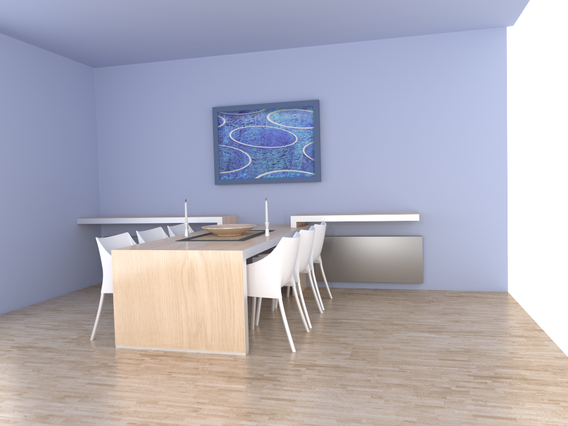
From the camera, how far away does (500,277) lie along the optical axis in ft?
16.7

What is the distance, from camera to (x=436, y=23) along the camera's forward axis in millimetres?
4786

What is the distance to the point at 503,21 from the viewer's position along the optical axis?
4.79 metres

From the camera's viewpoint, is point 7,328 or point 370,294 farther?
point 370,294

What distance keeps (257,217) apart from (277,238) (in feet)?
5.16

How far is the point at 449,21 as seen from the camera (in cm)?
475

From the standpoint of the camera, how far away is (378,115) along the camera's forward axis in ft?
17.4

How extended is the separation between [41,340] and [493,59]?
4900mm

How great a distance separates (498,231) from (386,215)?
3.99 feet

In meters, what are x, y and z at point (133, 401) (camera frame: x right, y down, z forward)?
(-0.81, 1.02, 2.66)

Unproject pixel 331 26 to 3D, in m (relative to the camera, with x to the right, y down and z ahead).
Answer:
(0.46, -1.82, 4.80)

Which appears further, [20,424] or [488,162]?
[488,162]

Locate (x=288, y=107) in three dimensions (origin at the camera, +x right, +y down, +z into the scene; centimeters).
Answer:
(5, -118, 549)

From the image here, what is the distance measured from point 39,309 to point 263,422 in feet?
11.2

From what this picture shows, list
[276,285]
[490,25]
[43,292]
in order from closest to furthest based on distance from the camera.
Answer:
[276,285], [490,25], [43,292]

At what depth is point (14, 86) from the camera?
4903 mm

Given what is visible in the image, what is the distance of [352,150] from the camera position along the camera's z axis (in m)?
5.40

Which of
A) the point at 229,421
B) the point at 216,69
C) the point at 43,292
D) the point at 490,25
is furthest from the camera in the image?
the point at 216,69

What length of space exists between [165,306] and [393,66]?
3486 mm

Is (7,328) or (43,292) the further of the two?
(43,292)

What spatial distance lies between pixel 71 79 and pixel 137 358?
379 centimetres

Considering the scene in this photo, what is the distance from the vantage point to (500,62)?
4.99 metres

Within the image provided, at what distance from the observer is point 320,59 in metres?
5.44
